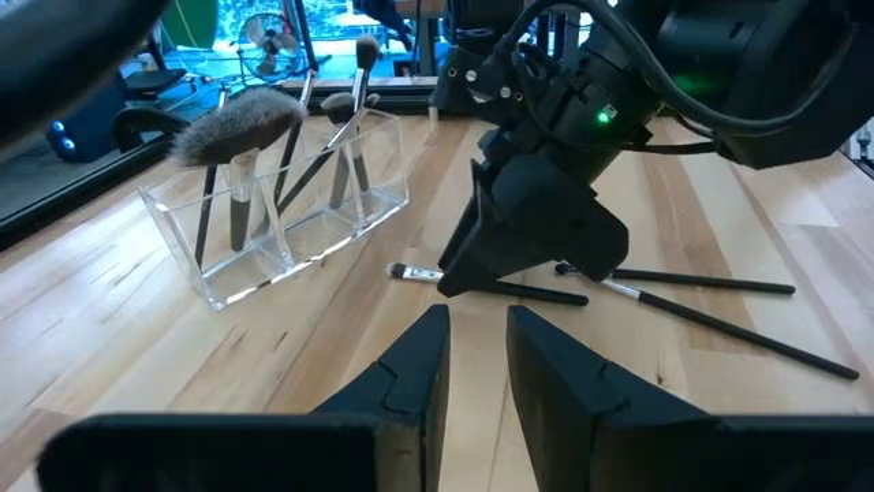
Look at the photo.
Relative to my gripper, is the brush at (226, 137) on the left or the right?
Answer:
left
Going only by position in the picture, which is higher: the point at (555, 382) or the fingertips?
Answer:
the fingertips
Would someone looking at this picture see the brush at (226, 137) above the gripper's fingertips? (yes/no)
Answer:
yes
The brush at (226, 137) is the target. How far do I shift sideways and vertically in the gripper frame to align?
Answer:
left 12.7 centimetres; up 3.2 centimetres
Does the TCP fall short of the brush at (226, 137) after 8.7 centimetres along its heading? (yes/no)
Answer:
yes
